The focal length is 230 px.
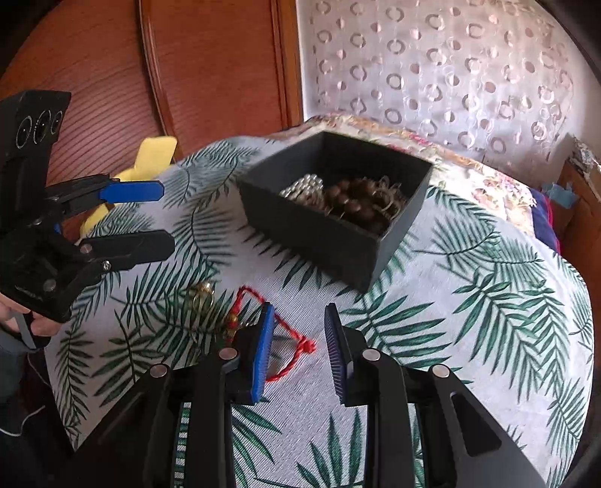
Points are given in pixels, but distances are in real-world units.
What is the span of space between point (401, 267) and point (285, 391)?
0.414 ft

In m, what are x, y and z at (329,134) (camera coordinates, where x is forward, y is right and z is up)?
(0.228, 0.033, 0.130)

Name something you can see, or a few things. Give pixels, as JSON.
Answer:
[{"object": "red cord", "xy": [289, 338]}]

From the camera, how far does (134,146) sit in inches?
24.93

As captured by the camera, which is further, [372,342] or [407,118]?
[407,118]

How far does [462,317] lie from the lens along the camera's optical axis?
0.136 meters

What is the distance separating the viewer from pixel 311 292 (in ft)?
0.546

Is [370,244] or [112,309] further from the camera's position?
[112,309]

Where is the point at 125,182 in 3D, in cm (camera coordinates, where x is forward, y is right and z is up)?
(14.6, -14.5, 5.9)

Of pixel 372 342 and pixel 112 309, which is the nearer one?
pixel 372 342

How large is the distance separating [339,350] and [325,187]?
201 mm

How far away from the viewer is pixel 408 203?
0.449ft

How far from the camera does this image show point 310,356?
0.135 m

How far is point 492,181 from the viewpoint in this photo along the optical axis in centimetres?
78.4

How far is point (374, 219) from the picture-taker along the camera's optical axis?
161mm

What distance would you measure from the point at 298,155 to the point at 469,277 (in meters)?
0.199

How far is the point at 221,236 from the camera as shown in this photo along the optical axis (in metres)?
0.216

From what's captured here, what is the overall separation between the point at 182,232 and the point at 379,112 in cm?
202.8
